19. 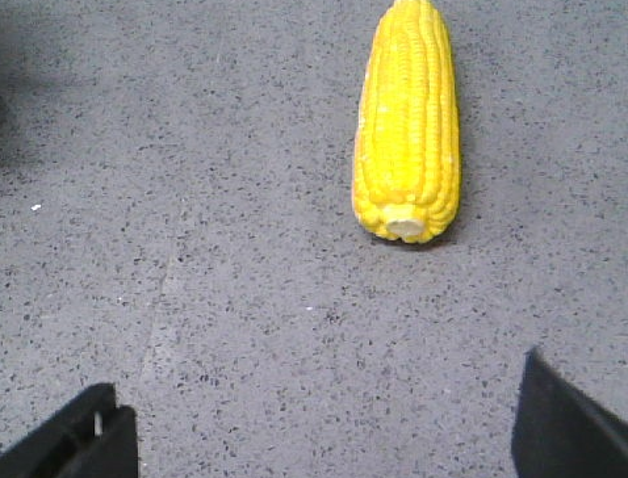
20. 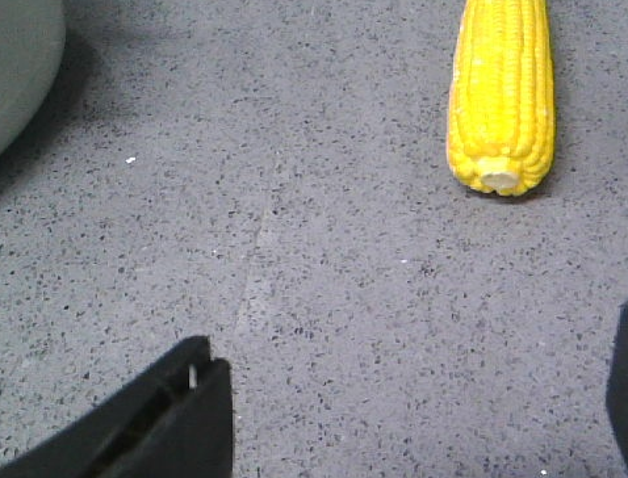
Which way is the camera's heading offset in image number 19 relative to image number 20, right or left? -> Right.
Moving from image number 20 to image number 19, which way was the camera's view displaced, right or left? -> Right.
